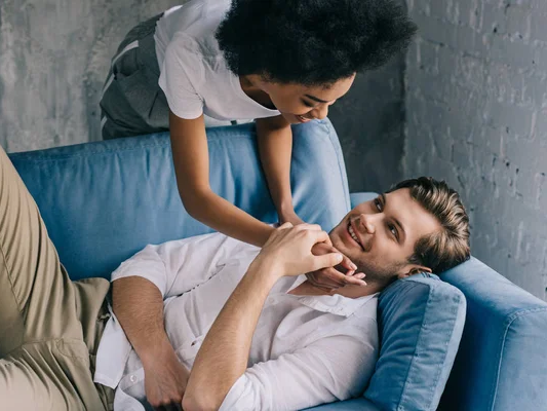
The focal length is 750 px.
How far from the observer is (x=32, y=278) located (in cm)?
186

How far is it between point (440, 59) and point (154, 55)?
4.71ft

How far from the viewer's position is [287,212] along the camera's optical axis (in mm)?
2176

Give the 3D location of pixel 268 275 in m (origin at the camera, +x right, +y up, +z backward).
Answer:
(-0.01, -0.15, -1.65)

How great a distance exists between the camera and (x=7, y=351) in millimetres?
1822

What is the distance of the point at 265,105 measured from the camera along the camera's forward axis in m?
1.92

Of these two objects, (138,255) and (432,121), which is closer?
(138,255)

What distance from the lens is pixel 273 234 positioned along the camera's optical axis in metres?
1.74

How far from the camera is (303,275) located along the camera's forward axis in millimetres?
1919

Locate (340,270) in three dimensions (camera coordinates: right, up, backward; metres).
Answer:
(0.16, -0.16, -1.83)

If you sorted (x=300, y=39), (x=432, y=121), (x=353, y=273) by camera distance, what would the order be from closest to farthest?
1. (x=300, y=39)
2. (x=353, y=273)
3. (x=432, y=121)

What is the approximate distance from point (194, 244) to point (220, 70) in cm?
53

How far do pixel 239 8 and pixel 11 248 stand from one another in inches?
31.7

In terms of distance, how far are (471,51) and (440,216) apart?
3.82ft

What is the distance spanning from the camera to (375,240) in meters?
1.85

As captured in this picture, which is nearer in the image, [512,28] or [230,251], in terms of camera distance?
[230,251]

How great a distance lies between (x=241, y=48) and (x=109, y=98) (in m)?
0.70

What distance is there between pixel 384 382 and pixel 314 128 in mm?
934

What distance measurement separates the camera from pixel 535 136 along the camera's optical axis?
8.06 ft

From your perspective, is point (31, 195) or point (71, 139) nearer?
point (31, 195)

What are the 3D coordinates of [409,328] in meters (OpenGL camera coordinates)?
(0.30, -0.27, -1.66)

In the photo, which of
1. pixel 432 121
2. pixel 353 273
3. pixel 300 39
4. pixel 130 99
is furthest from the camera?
pixel 432 121

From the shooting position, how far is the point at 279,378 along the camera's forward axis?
1634 millimetres
